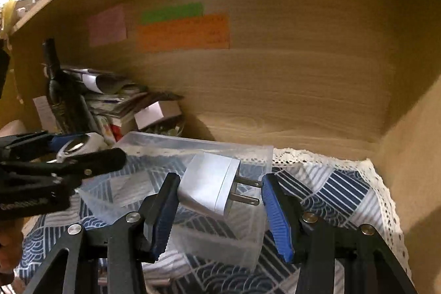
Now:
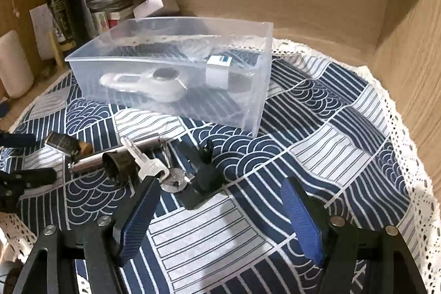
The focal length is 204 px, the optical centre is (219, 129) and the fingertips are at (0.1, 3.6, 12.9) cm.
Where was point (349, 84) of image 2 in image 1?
[350, 193]
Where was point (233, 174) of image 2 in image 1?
out of view
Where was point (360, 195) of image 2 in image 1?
out of view
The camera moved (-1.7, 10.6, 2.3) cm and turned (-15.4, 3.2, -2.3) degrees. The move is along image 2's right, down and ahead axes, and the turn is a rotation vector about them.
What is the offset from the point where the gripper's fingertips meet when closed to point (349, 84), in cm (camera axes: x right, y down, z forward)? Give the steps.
Same point in image 1: (350, 193)
Lens distortion: too large to triangulate
Depth by eye ≈ 26.8 cm
Right of the camera ≈ 20.5 cm
Down from the camera ≈ -7.1 cm
Offset = (right, down, depth) − fingertips = (20.5, -7.1, 26.8) − (0.1, 3.6, 12.9) = (20.4, -10.7, 13.9) cm
Between the fingers? no
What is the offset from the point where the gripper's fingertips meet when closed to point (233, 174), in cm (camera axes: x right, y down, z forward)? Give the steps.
Same point in image 1: out of view, so can't triangulate
Depth by eye ≈ 17.7 cm
Right of the camera = (x − centre x) × depth / focal length = (233 − 219) × 17.7 / 204 = 1.2 cm
Down from the camera = (y − centre y) × depth / focal length = (174 − 129) × 17.7 / 204 = 3.9 cm
Offset = (right, down, depth) − fingertips = (1.2, 3.9, 17.7) − (0.1, 3.6, 12.9) = (1.1, 0.3, 4.8) cm
Between the fingers? no
